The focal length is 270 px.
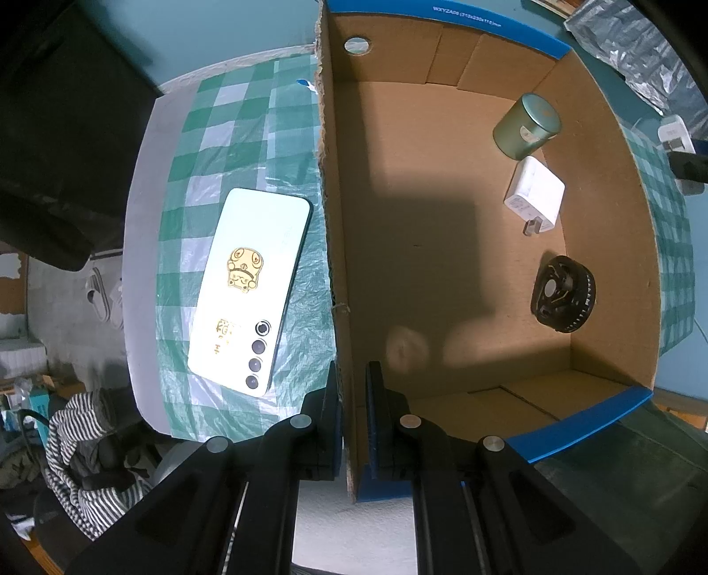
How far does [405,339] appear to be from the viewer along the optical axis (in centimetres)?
20.1

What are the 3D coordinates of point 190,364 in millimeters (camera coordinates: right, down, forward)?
(-140, 57, 200)

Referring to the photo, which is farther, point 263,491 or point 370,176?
point 370,176

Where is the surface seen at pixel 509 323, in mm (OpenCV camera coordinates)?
(134, 21, 203)

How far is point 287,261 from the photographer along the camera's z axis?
0.200m

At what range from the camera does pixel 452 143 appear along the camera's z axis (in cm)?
20.4

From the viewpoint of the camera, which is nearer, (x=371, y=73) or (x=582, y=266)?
(x=582, y=266)

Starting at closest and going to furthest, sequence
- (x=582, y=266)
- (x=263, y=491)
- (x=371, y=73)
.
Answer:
(x=263, y=491) → (x=582, y=266) → (x=371, y=73)

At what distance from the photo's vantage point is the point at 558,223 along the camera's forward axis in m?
0.203

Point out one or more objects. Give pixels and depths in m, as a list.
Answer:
- white charger (536, 195): 0.176 m
- black fan (563, 293): 0.161 m
- phone (252, 288): 0.199 m
- green tin (527, 126): 0.155 m
- cardboard box (443, 221): 0.203 m

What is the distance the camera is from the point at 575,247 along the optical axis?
0.189 meters

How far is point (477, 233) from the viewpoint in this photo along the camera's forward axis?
20.4 cm

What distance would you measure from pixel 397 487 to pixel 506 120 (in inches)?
11.06

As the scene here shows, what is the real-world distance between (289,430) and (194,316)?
0.572 ft

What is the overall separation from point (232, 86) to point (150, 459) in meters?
1.198

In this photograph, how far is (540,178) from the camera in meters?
0.176

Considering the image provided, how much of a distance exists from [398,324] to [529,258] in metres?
0.136

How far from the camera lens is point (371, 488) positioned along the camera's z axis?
0.101 m
